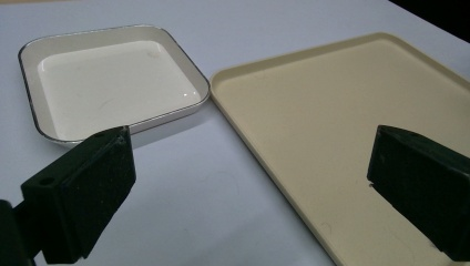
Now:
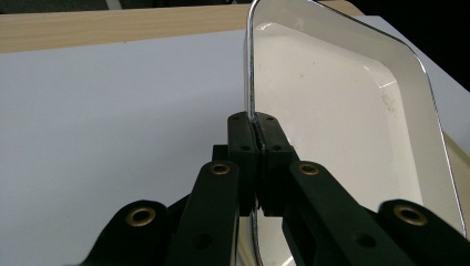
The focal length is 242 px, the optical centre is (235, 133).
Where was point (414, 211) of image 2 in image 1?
on the gripper
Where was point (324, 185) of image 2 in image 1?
on the gripper
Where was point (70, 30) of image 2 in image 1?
out of view
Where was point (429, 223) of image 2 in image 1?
on the gripper
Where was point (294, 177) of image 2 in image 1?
on the gripper
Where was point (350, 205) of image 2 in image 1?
on the gripper
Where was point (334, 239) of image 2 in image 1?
on the gripper
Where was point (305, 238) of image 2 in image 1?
on the gripper
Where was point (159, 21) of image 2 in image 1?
out of view
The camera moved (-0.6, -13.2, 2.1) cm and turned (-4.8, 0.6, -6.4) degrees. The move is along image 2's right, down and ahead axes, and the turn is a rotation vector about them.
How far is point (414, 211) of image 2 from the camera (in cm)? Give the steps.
Same point in image 1: it moves with the camera, so can't triangulate
Estimated depth: about 5.9 cm
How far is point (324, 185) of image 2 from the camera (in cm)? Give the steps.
Same point in image 1: it moves with the camera, so can't triangulate
Estimated depth: about 6.7 cm
